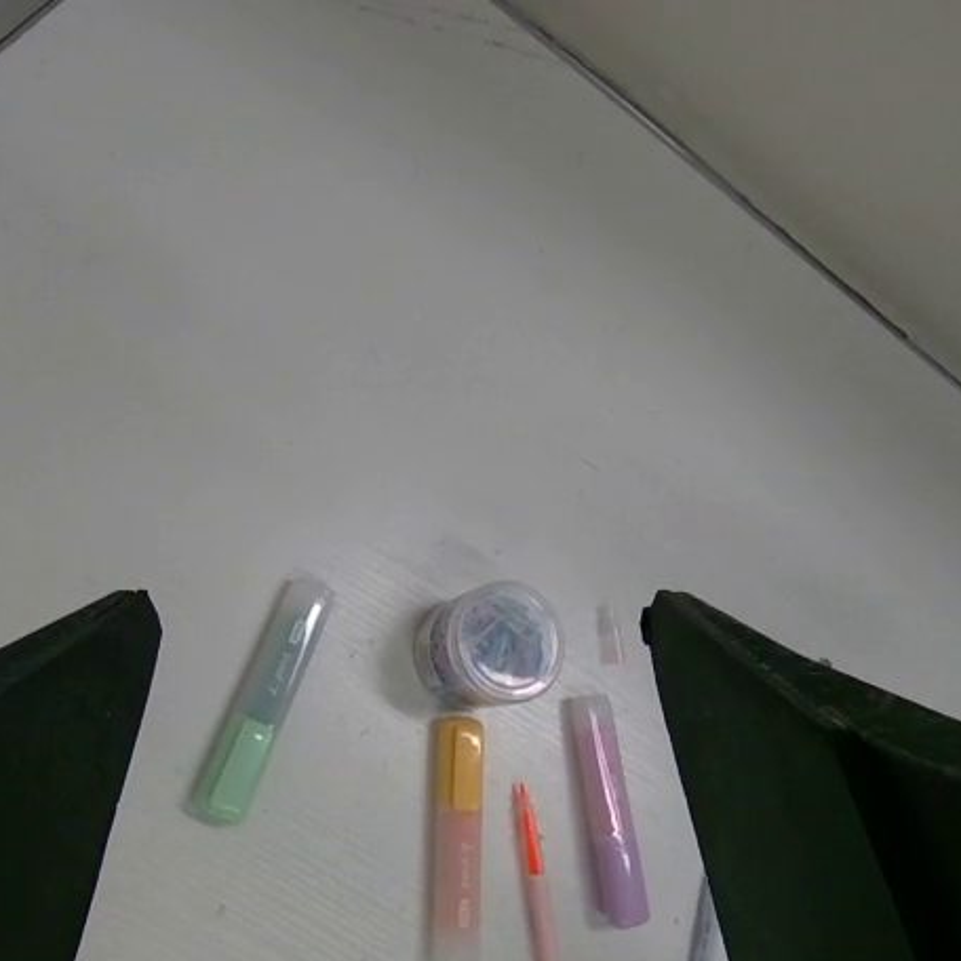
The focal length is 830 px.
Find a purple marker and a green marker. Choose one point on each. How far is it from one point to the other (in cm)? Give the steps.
Purple marker: at (622, 890), depth ≈ 41.9 cm
Green marker: at (232, 770), depth ≈ 36.6 cm
Offset in the image plane ≈ 20.2 cm
Depth offset = 41.9 - 36.6 = 5.3 cm
Total distance = sqrt(offset in the image plane^2 + depth offset^2) = sqrt(20.2^2 + 5.3^2) = 20.9 cm
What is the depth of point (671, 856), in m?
0.45
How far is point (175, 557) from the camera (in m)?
0.40
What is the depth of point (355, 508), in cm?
43.6
